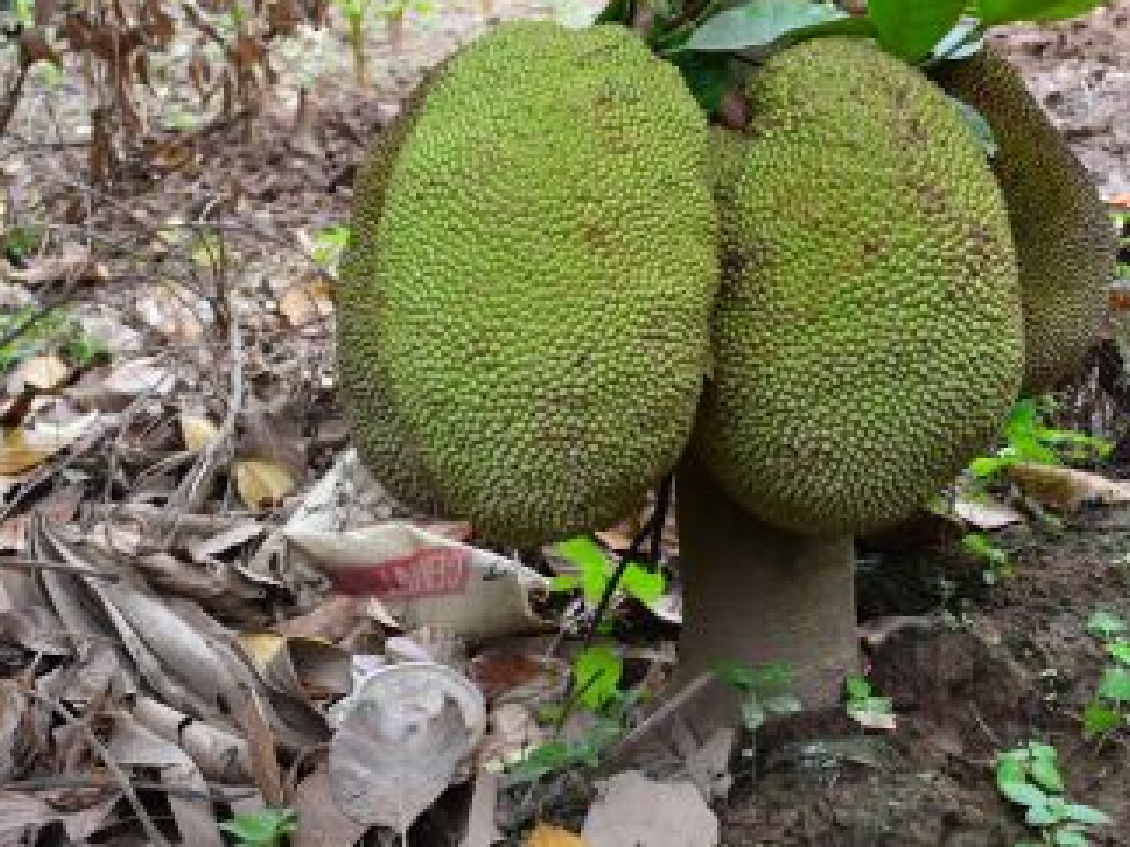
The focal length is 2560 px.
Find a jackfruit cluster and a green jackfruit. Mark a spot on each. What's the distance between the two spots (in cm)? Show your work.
Jackfruit cluster: pixel (704, 285), depth ≈ 201.4 cm
Green jackfruit: pixel (533, 281), depth ≈ 195.0 cm
Offset in the image plane ≈ 13.0 cm
Depth offset = 201.4 − 195.0 = 6.4 cm
Distance = √(offset in the image plane² + depth offset²) = √(13.0² + 6.4²) = 14.5 cm
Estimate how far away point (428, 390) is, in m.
1.961
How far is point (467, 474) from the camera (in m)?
1.957
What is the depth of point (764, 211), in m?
2.070
